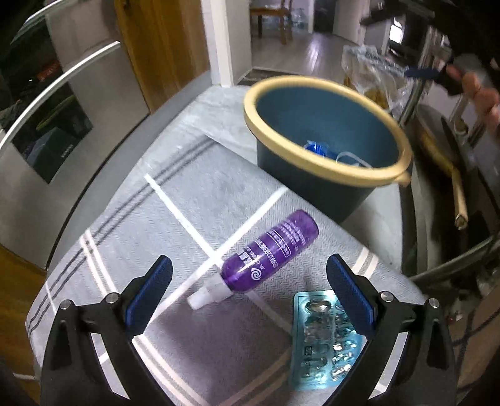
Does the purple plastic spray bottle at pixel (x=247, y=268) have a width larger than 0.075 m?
no

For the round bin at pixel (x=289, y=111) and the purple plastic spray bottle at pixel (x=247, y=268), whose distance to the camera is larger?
round bin

